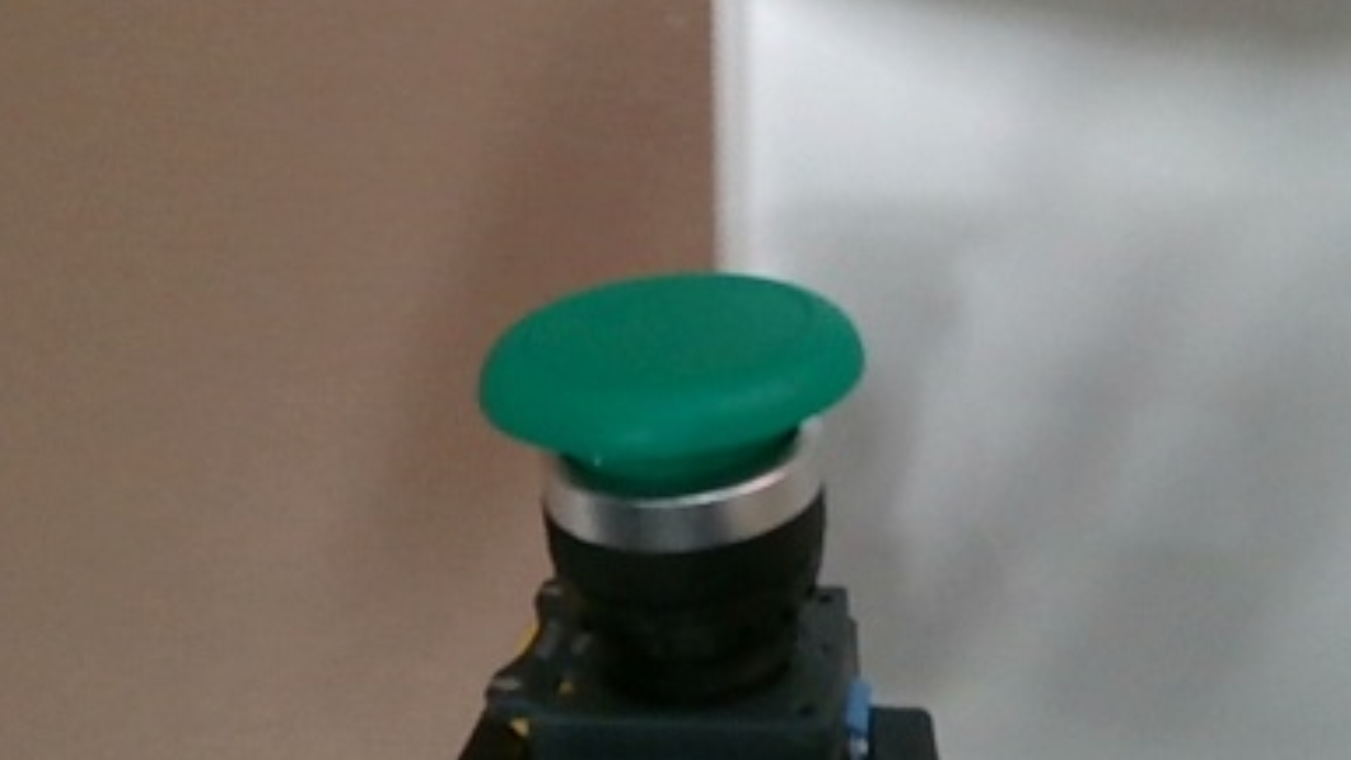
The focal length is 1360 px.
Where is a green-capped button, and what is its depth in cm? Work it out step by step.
Pixel: (673, 380)
Opposite edges: (481, 383), (852, 383)
Apparent span = 852 - 481 = 371 px
Real span ≈ 3.7 cm
Depth = focal length · real span / apparent span = 1360 · 3.7 / 371 = 13.6 cm
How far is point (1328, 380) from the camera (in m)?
0.22
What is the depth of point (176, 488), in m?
0.32
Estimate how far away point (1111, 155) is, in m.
0.22
